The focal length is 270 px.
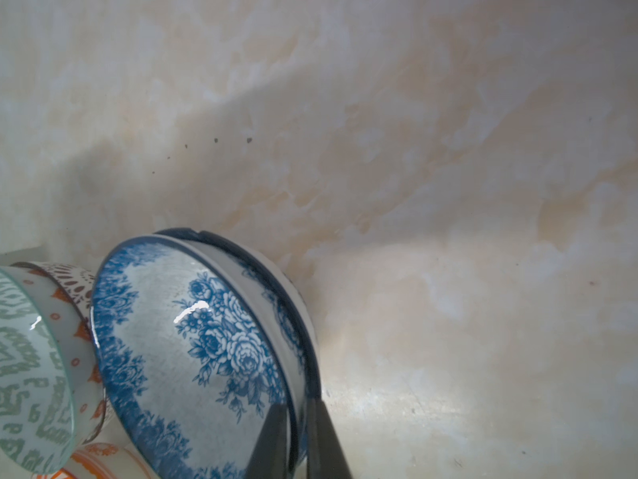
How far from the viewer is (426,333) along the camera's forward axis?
5.68 inches

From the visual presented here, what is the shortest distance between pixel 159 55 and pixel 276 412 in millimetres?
196

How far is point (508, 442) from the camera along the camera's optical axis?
0.465 ft

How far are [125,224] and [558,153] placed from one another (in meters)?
0.257

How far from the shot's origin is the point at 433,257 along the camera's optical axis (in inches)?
5.40

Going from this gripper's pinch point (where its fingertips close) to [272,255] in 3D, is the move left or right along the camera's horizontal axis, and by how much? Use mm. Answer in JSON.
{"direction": "left", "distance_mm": 20}

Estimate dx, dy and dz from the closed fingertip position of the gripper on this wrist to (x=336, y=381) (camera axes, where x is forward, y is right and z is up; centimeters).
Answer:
(7.0, 1.9, -2.7)

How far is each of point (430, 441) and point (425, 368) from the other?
0.135 ft

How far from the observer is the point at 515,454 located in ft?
0.465

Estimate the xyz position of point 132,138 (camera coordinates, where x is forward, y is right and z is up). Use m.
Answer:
(0.178, -0.132, 0.066)

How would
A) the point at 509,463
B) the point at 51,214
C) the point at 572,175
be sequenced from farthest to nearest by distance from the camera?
the point at 51,214
the point at 509,463
the point at 572,175

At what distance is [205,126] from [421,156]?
0.403 ft

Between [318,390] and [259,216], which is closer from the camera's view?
[318,390]

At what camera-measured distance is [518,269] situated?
12.9 cm

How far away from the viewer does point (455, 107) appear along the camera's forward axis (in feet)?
0.409

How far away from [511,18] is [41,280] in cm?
24.7

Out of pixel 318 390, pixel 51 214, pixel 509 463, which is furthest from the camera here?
pixel 51 214

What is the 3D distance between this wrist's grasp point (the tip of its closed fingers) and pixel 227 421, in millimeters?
60

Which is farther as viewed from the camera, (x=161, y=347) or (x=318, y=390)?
(x=161, y=347)

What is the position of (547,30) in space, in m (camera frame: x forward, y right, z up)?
(0.113, 0.085, 0.073)

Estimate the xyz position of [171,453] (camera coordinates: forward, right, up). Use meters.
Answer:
(0.119, -0.071, -0.096)

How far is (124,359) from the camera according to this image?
0.125 metres

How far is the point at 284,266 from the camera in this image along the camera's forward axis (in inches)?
6.27

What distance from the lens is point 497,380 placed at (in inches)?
5.46

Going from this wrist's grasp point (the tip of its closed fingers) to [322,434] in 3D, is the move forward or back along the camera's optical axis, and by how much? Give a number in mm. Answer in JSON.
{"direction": "back", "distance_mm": 21}

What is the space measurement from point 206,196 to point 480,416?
0.625 ft

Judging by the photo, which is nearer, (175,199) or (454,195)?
(454,195)
